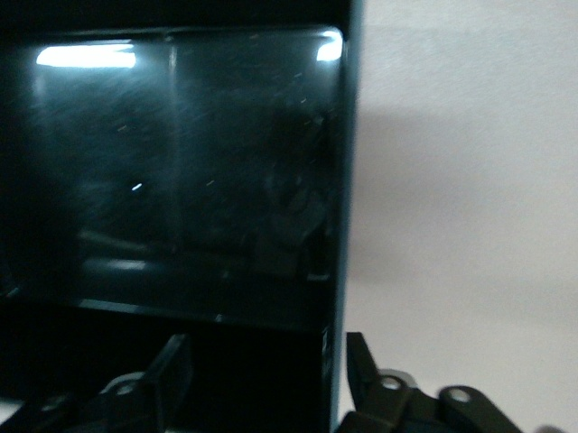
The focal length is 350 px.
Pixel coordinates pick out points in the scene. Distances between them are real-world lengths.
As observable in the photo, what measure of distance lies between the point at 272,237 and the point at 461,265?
139 mm

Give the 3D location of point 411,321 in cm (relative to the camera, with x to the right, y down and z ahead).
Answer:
(9.2, 8.0, 26.8)

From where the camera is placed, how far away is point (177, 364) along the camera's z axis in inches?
5.31

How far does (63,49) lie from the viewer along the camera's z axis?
245 mm

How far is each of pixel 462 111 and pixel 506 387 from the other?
216mm

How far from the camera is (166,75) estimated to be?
0.243 meters

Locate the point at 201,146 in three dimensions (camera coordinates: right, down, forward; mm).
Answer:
(-65, -52, 255)

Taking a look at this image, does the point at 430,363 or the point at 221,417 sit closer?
the point at 221,417

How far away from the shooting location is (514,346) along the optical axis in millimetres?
259

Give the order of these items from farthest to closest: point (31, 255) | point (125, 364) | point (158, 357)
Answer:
point (31, 255)
point (125, 364)
point (158, 357)

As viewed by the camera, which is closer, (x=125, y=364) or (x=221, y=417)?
(x=221, y=417)

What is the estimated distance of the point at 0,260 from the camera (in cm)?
32.2

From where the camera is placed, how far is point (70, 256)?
315 mm

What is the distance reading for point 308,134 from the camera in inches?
9.48

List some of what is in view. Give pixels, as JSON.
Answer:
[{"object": "box wall", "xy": [336, 270]}]

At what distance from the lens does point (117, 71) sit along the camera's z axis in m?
0.247

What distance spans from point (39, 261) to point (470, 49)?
38.5 centimetres

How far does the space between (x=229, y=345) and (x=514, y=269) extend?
219 millimetres
